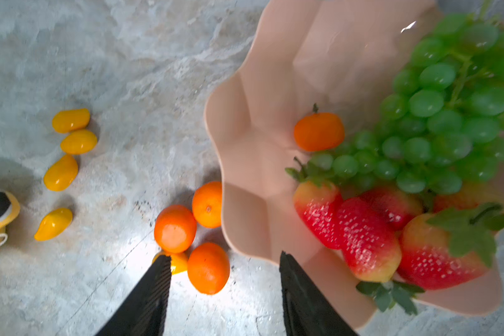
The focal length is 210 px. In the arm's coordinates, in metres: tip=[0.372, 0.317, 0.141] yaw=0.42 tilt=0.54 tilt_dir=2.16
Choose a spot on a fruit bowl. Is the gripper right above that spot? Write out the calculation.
Fruit bowl: pixel (265, 124)
Where the gripper would land: (229, 222)
Offset right in the picture: about 0.034 m
Offset up in the picture: about 0.078 m
Picture right, in the arm's axes = (cos(yaw), sin(yaw)) = (cos(0.42), sin(0.42)) = (0.913, 0.408)
Picture up, in the arm's axes = (-sin(yaw), cos(yaw)) = (-0.408, 0.913)
Move = offset right * picture right + offset up * picture up = 0.034 * (0.913, 0.408) + 0.078 * (-0.408, 0.913) = (-0.001, 0.085) m
Target = tip + move = (0.372, 0.317) + (-0.001, 0.085) = (0.371, 0.402) m
Distance to move = sqrt((-0.001)^2 + 0.085^2) = 0.085 m
Lined up (within 0.02 m)? 0.085 >= 0.02, so no
